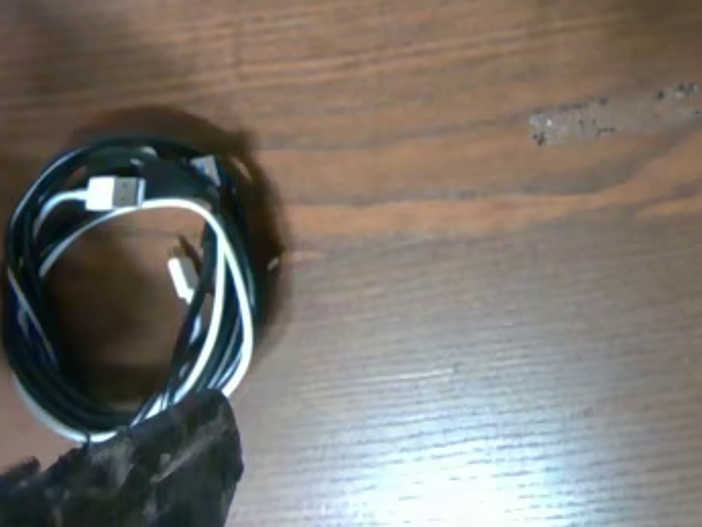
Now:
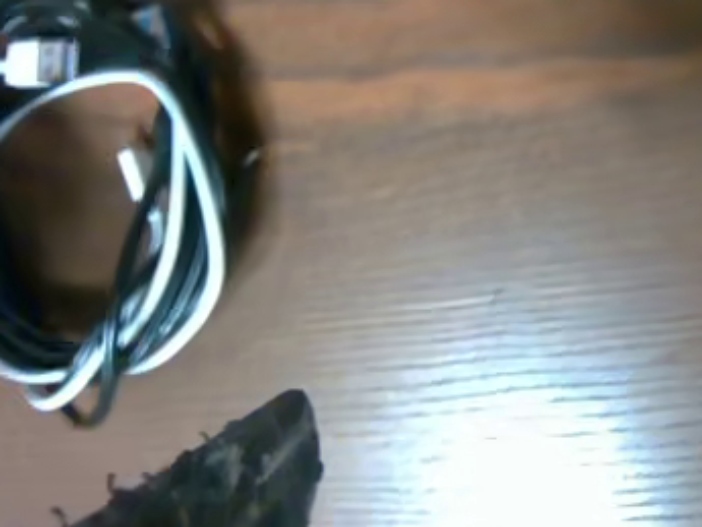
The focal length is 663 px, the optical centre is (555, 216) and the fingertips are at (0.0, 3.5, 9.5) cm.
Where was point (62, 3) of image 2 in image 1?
[134, 150]
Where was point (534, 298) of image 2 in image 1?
[485, 369]
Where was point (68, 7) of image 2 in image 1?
[138, 152]
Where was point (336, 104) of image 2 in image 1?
[340, 224]
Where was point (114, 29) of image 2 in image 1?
[177, 170]
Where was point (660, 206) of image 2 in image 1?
[581, 299]
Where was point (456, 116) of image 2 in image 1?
[430, 235]
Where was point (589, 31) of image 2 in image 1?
[527, 175]
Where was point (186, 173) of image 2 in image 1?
[226, 273]
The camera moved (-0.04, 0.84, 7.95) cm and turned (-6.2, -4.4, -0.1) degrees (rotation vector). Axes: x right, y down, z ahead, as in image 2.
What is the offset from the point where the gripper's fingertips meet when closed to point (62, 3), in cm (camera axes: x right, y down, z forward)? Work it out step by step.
Same point in image 1: (134, 150)
Lens distortion: small
With the camera's turn undone = (134, 150) rotated by (6.2, 4.4, 0.1) degrees = (196, 80)
Parallax in x = 196 − 62 = 134 px
Pixels from centre = 196 − 555 = -359 px
Depth = (focal length × move right − pixels from centre × move ahead) / parallax = (663 × (-0.04) − (-359) × 7.95) / 134 = (-26.52 − (-2854.05)) / 134 = 2827.53 / 134 = 21.1 cm
Right of the camera ≈ -15.9 cm
Down from the camera ≈ -6.9 cm
From the fingertips = (right, down, depth) − fingertips = (-15.9, -6.9, 21.1) − (0.0, 3.5, 9.5) = (-15.9, -10.4, 11.6) cm
Would the fingertips close on that exact spot? no
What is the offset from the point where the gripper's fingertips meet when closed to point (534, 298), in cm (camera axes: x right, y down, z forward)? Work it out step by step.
Same point in image 1: (485, 369)
Lens distortion: small
With the camera's turn undone = (485, 369) rotated by (6.2, 4.4, 0.1) degrees = (537, 294)
Parallax in y = 294 − 298 = -4 px, too small to triangulate
Estimated depth ≈ 21.5 cm
Right of the camera = (x − centre x) × depth / focal length = (534 − 555) × 21.5 / 663 = -0.7 cm
Down from the camera = (y − centre y) × depth / focal length = (298 − 216) × 21.5 / 663 = 2.7 cm
From the fingertips = (right, down, depth) − fingertips = (-0.7, 2.7, 21.5) − (0.0, 3.5, 9.5) = (-0.7, -0.8, 12.0) cm
Would the fingertips close on that exact spot? no
